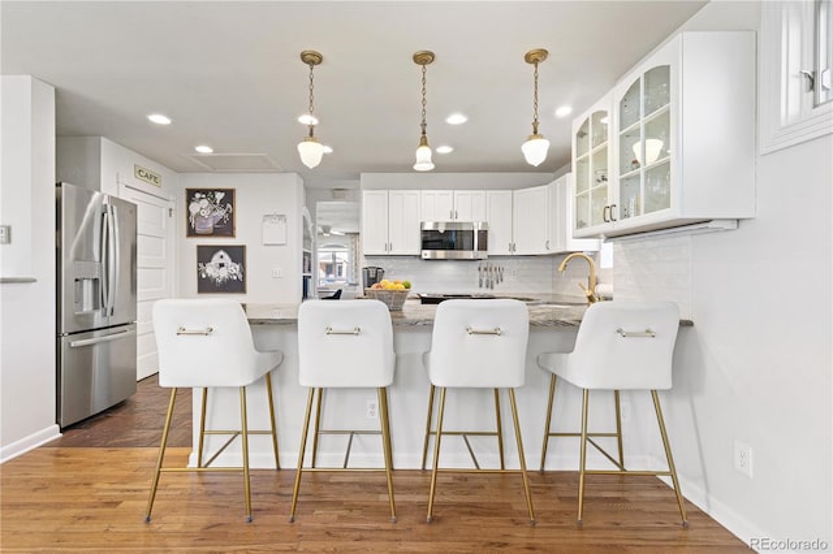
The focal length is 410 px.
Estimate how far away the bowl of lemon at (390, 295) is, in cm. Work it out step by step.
Edge pixels: (364, 290), (410, 290)
True size ≈ 25.3 cm
Apparent size = 410 - 364 = 46 px
Depth = focal length * true size / apparent size = 410 * 25.3 / 46 = 225.5 cm
